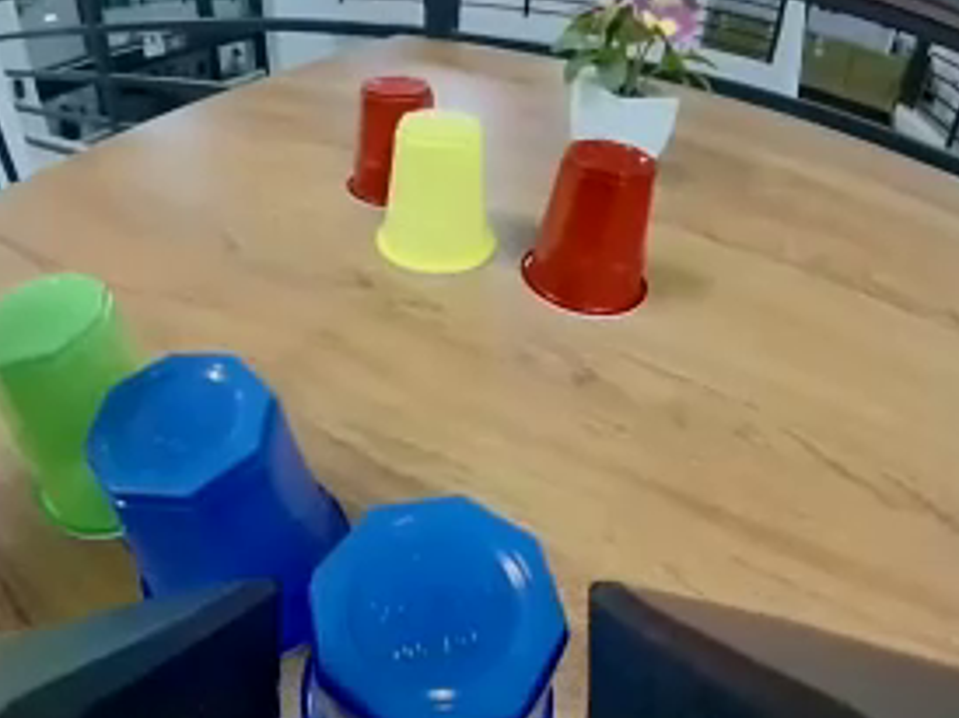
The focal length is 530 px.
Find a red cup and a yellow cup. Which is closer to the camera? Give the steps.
Red cup: pixel (589, 260), depth: about 26.2 cm
Yellow cup: pixel (435, 229), depth: about 29.4 cm
Compare the depths: 26.2 < 29.4
Answer: red cup
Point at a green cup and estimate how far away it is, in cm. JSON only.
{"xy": [54, 351], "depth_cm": 13.3}
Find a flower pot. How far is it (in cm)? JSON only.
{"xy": [638, 124], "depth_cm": 38.7}
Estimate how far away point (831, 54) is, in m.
4.106
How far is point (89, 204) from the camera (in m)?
0.371
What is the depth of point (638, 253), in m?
0.265
